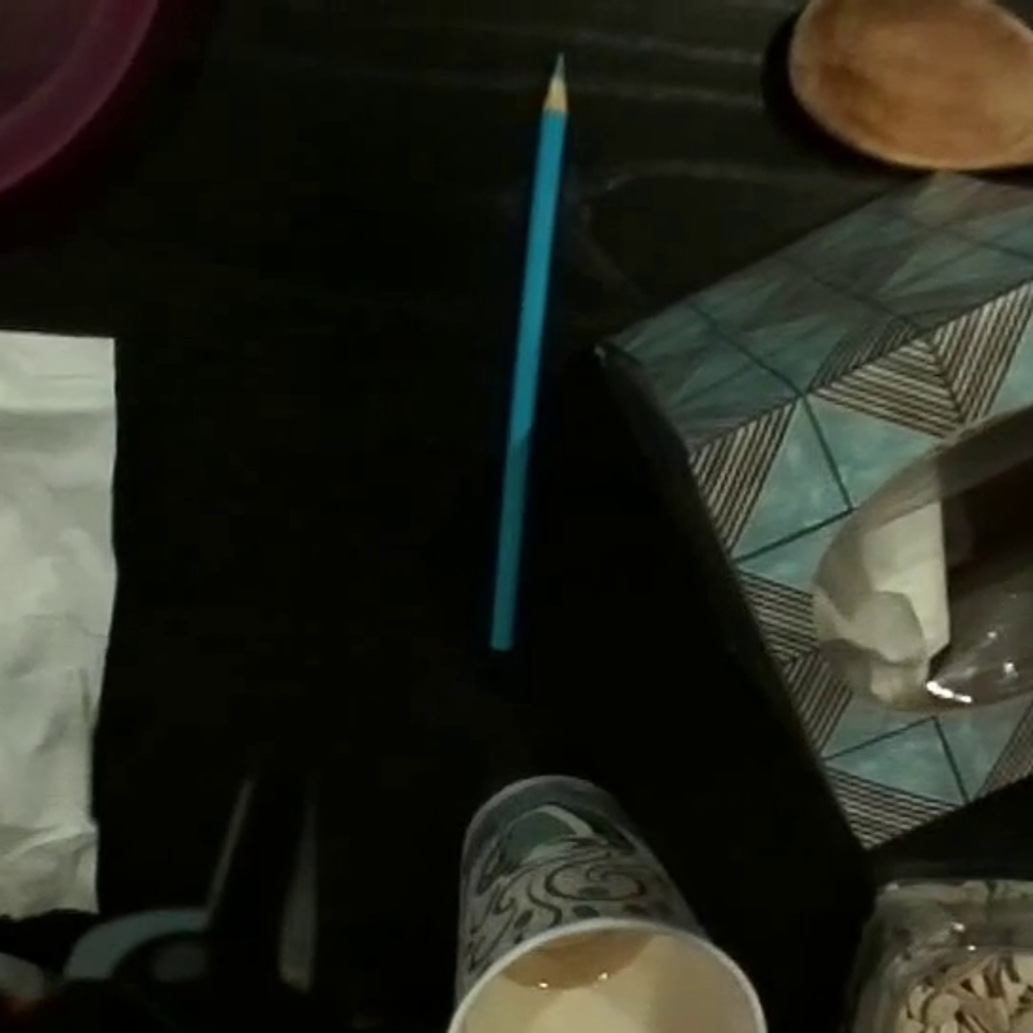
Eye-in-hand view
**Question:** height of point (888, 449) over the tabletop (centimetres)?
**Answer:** 13.4

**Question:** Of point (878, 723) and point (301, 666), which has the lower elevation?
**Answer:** point (301, 666)

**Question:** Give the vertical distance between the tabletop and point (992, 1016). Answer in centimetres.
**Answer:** 3.0

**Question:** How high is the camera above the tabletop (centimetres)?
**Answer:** 42.0

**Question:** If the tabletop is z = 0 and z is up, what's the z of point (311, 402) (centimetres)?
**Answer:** 0.0

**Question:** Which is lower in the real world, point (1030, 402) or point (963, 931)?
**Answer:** point (963, 931)

